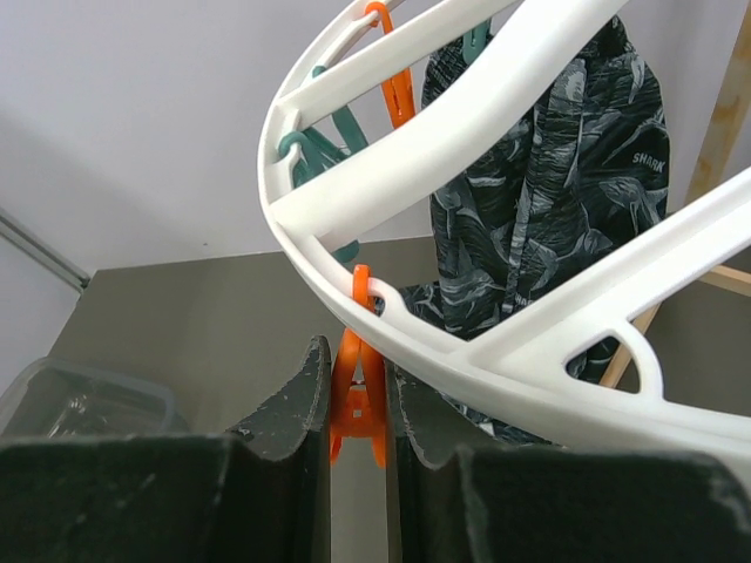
Prompt: how far are the fingertips from the orange clip at (397,88)?
Response: 0.134 meters

Prompt: What side-to-side motion aligns the claw with the dark-blue patterned cloth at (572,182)?
Response: right: 0.142 meters

Prompt: What's the range from the camera to the dark-blue patterned cloth?
Response: 0.321 meters

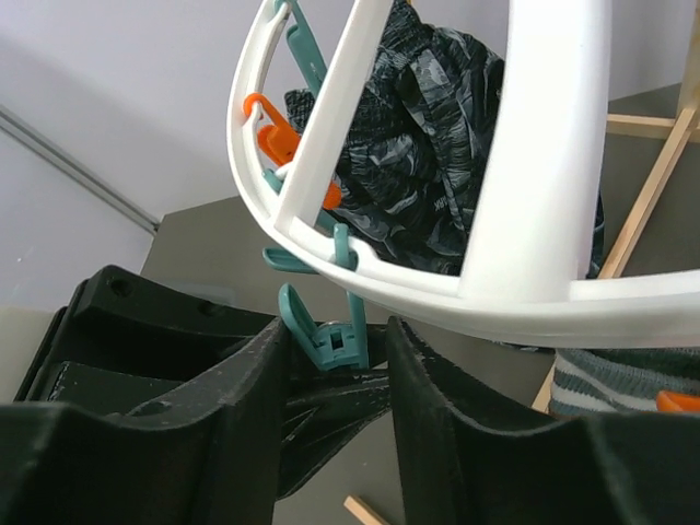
Prompt: how far are the fingertips from the orange clip at (278,139)?
Response: 0.107 meters

Prompt: What side-to-side motion aligns the claw with the teal clip at (302,44)?
Response: left: 0.021 meters

Prompt: What's the range from the camera to the teal clip at (302,44)?
Response: 0.226 meters

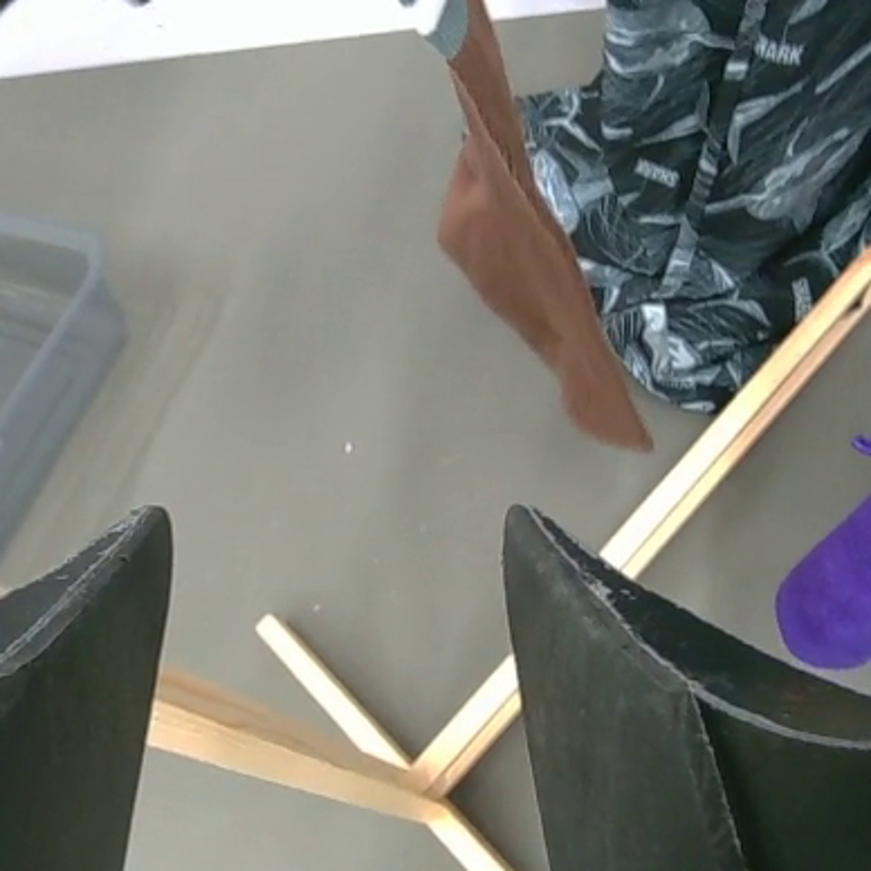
Prompt: how far are the fingertips from the dark-blue patterned cloth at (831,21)?
Response: 0.362 meters

